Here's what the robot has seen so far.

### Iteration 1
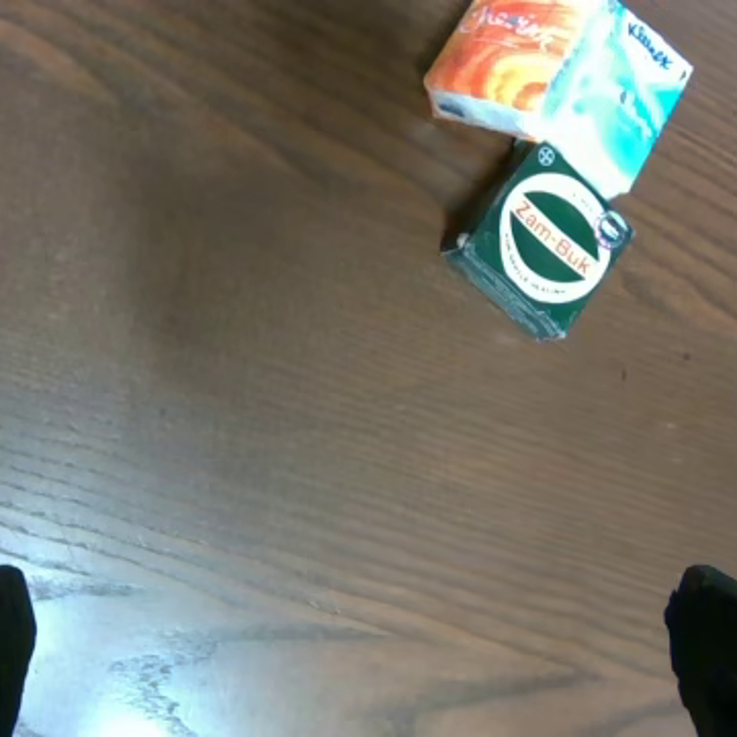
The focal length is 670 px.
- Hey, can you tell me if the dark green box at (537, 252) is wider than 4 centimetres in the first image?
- Yes
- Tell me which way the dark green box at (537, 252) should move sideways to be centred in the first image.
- Left

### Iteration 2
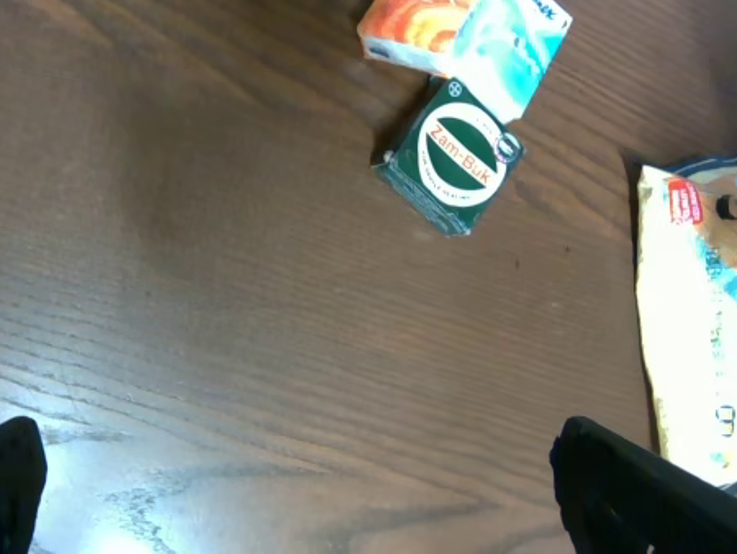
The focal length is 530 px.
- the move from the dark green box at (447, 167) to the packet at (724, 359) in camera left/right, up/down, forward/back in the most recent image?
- 20.6 centimetres to the right; 11.6 centimetres down; 6.7 centimetres forward
